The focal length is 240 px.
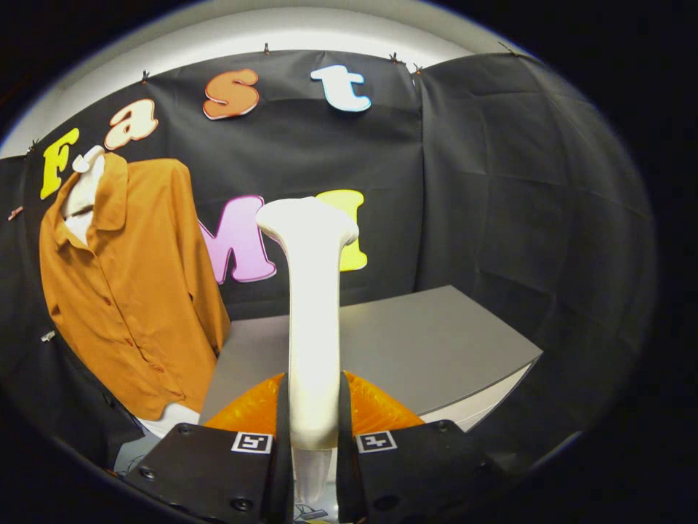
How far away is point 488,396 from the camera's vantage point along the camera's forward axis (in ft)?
0.785

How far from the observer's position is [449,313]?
44.5 cm

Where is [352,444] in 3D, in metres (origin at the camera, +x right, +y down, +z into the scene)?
(0.005, 0.076, 0.062)

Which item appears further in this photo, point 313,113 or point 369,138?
point 369,138

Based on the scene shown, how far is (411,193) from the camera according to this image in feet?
2.846

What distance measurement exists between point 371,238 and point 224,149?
0.619m

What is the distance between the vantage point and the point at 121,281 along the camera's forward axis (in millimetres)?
250

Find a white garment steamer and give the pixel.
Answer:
(311,306)

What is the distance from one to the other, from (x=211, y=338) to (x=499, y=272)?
2.851 ft

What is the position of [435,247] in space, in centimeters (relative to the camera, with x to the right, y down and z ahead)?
(35.1, -6.7, 91.4)

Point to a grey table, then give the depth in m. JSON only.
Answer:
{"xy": [427, 349], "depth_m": 0.348}

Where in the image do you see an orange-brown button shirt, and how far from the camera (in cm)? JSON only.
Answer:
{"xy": [137, 291], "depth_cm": 26.3}

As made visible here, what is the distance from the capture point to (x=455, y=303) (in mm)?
478

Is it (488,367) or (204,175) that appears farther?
(204,175)

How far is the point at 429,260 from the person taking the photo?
948mm

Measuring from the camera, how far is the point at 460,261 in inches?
33.53

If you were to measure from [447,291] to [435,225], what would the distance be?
17.32 inches

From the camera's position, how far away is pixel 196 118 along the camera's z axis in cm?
52.5

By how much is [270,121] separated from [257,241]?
0.467 m

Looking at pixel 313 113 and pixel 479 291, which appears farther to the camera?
pixel 479 291
